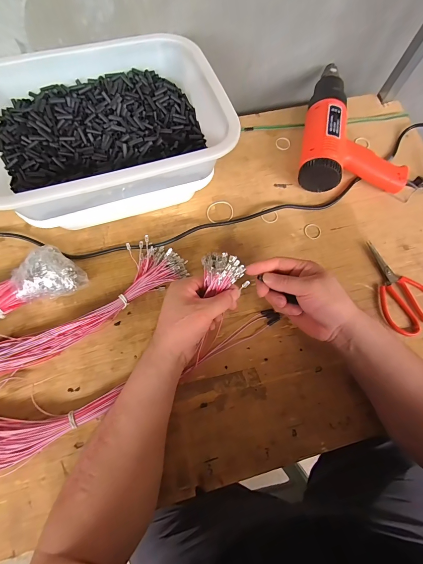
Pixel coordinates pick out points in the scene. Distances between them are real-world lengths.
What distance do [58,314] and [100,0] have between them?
0.46 meters

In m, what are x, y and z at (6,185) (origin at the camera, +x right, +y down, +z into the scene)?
(-0.263, -0.124, 0.361)

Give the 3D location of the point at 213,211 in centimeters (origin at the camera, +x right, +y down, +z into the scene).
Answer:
(0.4, -12.5, 49.7)

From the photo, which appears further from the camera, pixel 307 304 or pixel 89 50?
pixel 89 50

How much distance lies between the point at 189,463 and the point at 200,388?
0.09 metres

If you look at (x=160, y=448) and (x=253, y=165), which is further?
(x=253, y=165)

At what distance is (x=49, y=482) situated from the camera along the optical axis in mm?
369

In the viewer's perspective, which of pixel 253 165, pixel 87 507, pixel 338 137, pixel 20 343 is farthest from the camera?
pixel 253 165

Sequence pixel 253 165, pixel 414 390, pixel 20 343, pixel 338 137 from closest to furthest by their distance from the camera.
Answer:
pixel 414 390 < pixel 20 343 < pixel 338 137 < pixel 253 165

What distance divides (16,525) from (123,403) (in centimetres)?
21.4

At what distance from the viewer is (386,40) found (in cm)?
58.5

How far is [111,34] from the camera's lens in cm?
44.3

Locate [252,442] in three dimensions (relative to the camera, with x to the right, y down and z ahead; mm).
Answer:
(56, 221, 388)

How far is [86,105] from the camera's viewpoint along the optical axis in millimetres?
404

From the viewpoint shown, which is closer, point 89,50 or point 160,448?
point 160,448

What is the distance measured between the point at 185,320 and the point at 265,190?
0.31 m

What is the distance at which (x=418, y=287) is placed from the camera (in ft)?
1.51

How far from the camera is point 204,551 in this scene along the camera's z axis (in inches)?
15.50

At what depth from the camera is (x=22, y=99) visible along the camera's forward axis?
40.3 cm

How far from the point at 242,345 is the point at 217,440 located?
133 millimetres

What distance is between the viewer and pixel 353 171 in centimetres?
51.6

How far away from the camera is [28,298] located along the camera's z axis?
397mm

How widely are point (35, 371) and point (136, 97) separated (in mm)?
426
